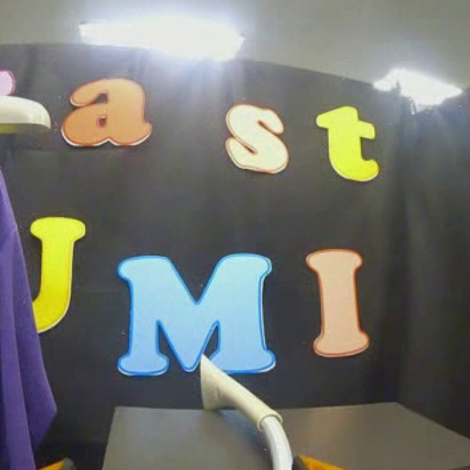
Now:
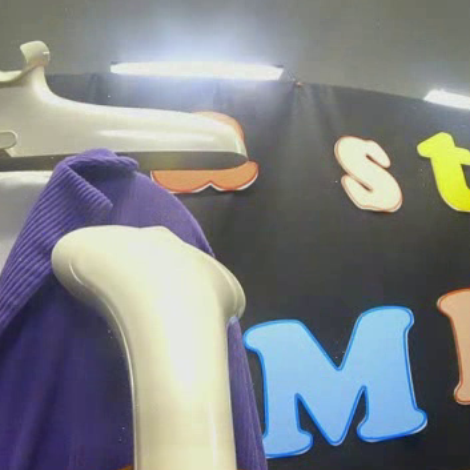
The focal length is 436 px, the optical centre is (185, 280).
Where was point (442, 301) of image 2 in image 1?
[312, 258]
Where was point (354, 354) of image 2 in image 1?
[212, 293]
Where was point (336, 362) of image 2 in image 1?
[194, 298]
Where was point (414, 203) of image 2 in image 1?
[300, 167]
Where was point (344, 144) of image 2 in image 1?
[237, 111]
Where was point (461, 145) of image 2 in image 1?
[365, 119]
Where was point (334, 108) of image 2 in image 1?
[239, 79]
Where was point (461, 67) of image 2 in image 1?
[430, 49]
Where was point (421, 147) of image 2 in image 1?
[320, 118]
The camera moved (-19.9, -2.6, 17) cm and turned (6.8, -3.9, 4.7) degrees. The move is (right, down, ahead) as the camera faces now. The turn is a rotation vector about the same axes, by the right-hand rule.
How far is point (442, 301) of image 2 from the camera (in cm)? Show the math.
Match in image 1: (312, 258)
Lens distortion: too large to triangulate
Depth: about 86.2 cm
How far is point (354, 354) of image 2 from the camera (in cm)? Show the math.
Match in image 1: (212, 293)
Lens distortion: too large to triangulate
Depth: about 80.7 cm
